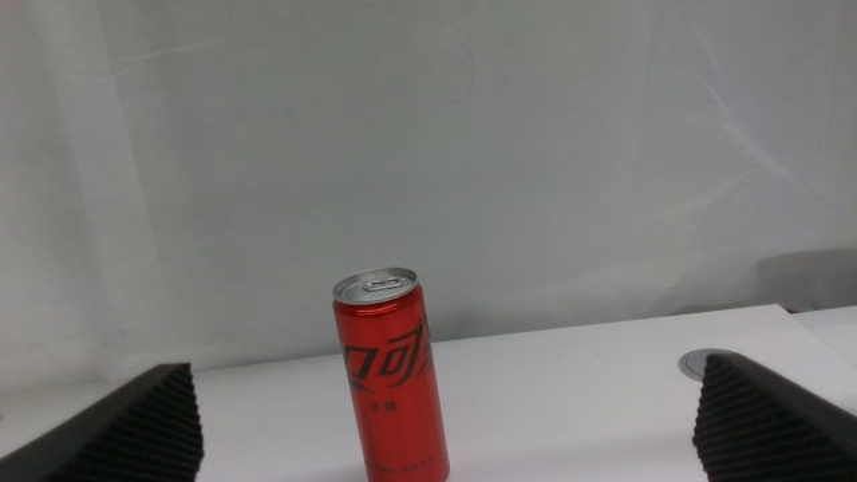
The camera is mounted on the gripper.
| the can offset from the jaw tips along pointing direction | 0.21 meters |
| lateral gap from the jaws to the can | left by 0.03 meters |
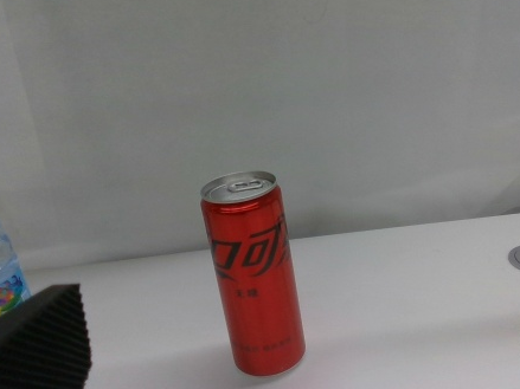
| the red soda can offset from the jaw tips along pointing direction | 0.22 meters |
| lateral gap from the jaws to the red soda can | left by 0.03 meters |
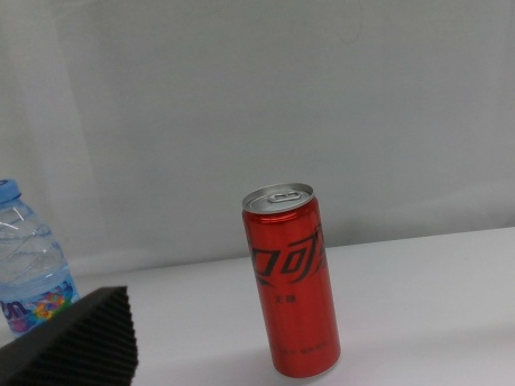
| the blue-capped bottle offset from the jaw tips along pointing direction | 0.30 meters |
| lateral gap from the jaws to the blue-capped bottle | left by 0.28 meters |
